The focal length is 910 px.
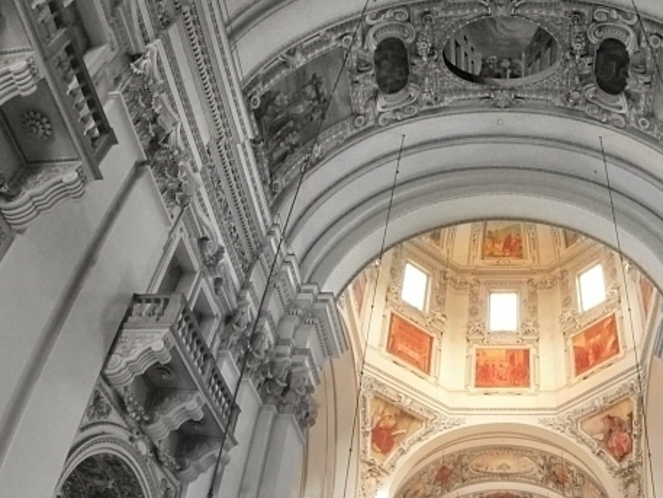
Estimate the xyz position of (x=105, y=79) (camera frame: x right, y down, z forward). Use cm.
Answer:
(-229, -174, 1046)

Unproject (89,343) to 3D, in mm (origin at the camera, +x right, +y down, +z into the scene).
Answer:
(-2534, 1066, 10403)

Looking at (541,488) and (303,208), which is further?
(541,488)

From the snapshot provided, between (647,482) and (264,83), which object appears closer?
(264,83)

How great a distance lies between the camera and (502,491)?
29.0m

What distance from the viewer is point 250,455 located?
14309 mm

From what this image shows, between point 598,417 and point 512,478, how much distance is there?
4659 millimetres

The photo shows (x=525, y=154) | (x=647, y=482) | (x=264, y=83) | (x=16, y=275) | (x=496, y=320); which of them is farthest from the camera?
(x=496, y=320)

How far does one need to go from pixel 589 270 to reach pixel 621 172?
1091 centimetres

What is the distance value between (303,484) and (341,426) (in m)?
1.85

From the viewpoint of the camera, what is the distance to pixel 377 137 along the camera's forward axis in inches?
642

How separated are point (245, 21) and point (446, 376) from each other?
15.9 m

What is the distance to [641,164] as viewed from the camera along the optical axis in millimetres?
15710

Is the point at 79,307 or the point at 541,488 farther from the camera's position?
the point at 541,488

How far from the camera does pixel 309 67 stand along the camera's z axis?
14.5m

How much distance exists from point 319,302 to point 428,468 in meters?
12.7

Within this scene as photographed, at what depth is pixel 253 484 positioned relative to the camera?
1410 cm

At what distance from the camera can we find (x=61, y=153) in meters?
9.19

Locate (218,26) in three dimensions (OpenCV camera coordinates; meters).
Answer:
(-1.33, -2.76, 12.38)

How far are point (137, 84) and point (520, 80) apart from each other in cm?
750

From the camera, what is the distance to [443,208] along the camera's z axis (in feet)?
58.1

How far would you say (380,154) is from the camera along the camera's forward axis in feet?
54.6

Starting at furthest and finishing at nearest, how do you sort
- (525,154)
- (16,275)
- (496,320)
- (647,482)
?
1. (496,320)
2. (647,482)
3. (525,154)
4. (16,275)
